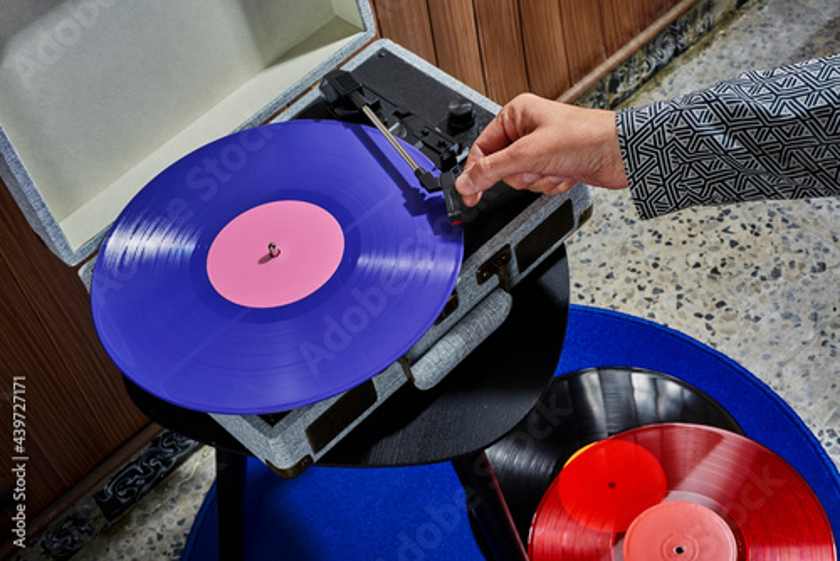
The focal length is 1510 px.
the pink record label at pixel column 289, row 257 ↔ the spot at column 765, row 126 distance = 37.7cm.
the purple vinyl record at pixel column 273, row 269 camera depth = 116.0cm.
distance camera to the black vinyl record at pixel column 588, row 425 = 151.6cm.
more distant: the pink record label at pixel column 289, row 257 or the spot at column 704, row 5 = The spot at column 704, row 5.
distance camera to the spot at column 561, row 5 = 178.1cm.
